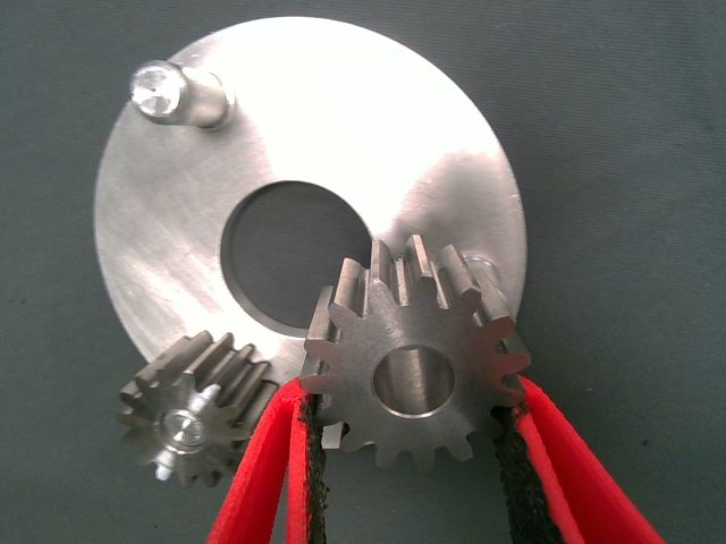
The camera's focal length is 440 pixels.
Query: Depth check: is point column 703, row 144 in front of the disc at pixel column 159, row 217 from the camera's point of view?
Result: yes
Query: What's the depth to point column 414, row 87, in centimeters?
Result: Close to 11.6 cm.
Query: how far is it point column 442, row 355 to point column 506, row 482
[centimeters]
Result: Estimated: 2.9 cm.
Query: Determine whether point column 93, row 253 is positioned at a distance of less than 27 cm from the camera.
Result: yes
